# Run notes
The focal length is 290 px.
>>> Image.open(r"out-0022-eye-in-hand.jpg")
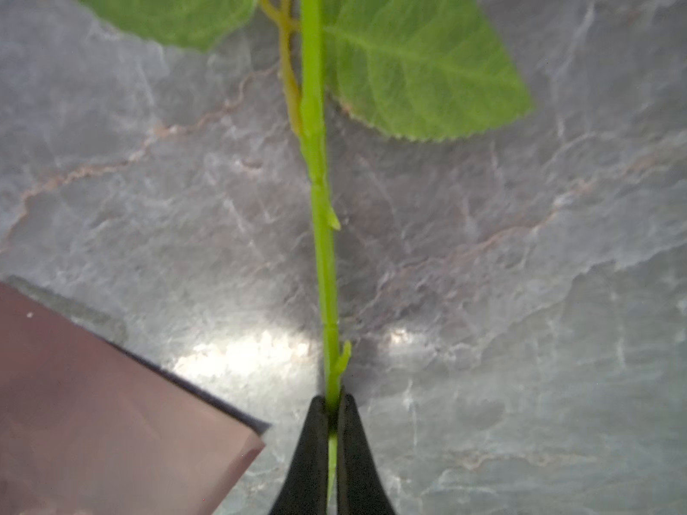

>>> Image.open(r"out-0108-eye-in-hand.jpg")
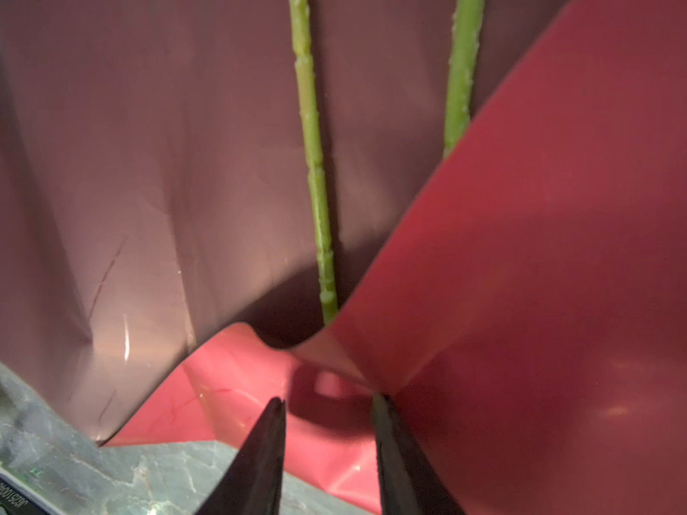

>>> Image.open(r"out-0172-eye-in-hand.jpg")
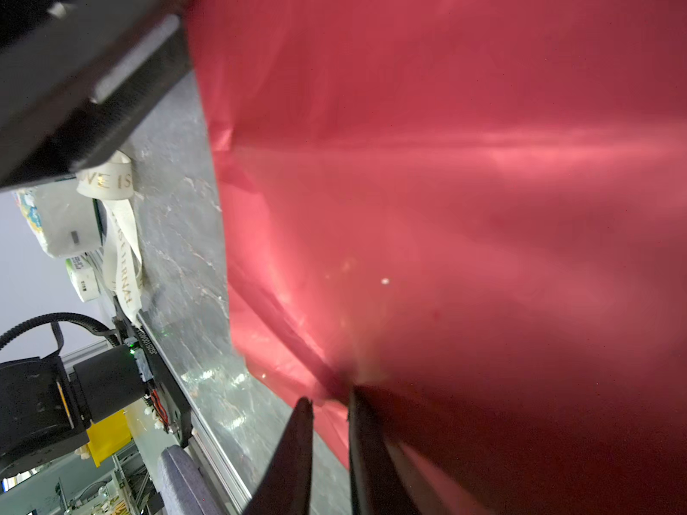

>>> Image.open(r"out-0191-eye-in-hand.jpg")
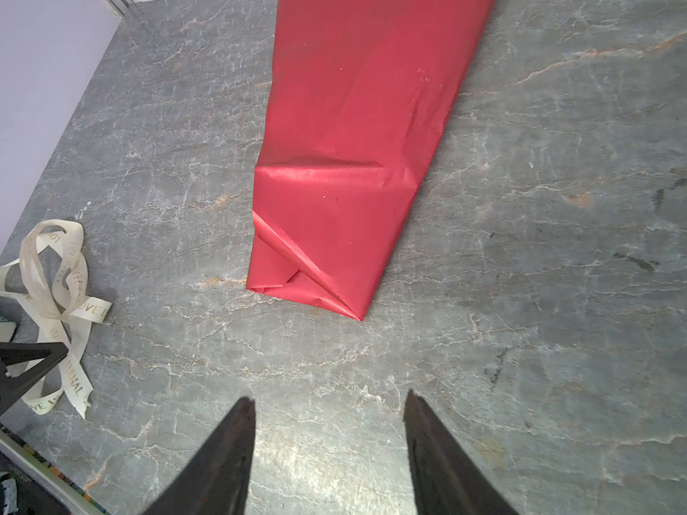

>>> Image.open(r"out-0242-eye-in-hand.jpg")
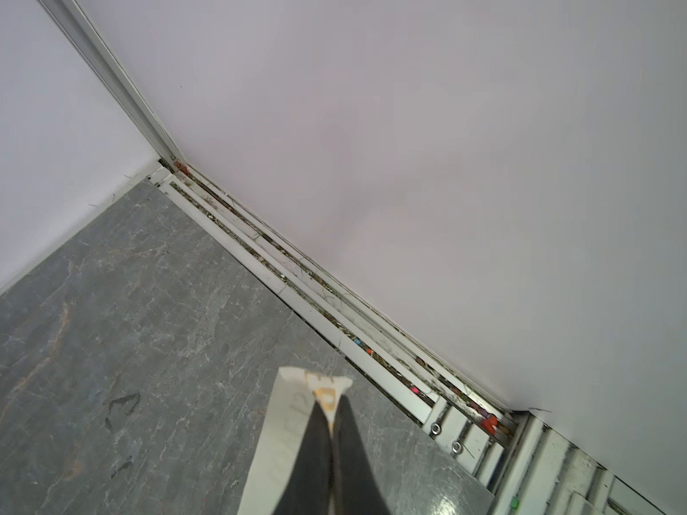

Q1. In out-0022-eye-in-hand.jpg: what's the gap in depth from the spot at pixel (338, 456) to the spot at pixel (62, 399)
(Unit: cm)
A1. 2.8 cm

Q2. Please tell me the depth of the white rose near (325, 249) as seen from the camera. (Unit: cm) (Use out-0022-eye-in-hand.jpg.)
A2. 7.9 cm

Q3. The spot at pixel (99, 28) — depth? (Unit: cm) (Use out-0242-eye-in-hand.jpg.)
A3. 36.1 cm

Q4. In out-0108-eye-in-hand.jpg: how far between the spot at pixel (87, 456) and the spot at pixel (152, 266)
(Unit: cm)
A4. 15.0 cm

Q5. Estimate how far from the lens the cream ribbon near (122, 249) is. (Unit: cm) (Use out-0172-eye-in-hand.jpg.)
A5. 26.8 cm

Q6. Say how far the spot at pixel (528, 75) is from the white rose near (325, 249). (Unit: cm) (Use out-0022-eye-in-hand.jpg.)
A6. 5.9 cm

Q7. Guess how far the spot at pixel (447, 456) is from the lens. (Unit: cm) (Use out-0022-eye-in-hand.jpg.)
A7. 10.8 cm

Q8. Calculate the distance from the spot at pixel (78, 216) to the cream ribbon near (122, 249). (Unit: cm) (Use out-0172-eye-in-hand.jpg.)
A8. 12.4 cm

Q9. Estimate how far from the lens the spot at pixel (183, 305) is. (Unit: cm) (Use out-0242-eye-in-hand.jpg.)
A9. 42.8 cm

